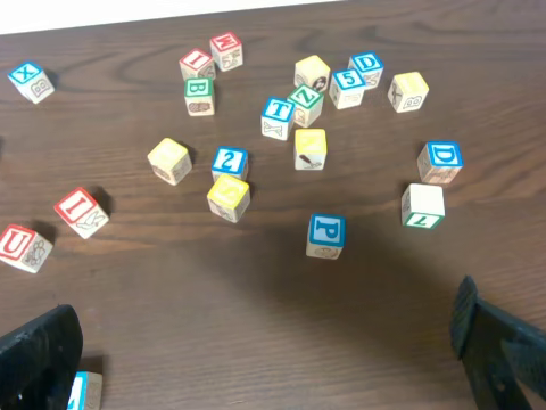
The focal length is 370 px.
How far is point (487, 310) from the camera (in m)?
0.08
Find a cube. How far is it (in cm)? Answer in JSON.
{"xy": [22, 248], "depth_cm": 31.4}
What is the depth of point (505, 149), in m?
0.40
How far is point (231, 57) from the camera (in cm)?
45.1
